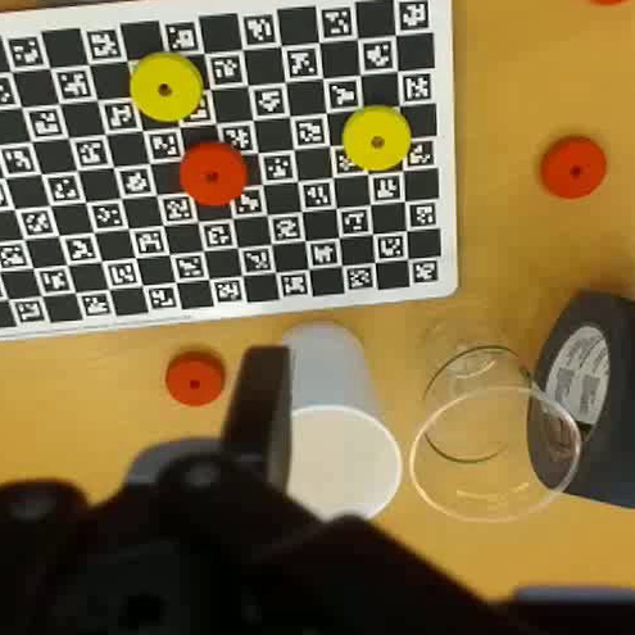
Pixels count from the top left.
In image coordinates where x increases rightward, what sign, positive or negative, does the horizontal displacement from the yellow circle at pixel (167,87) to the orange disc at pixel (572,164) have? positive
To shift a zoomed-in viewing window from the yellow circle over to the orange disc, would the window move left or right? right
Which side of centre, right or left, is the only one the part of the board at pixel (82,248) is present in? left
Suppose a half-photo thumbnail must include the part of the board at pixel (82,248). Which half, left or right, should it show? left
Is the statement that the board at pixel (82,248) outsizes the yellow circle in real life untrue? no
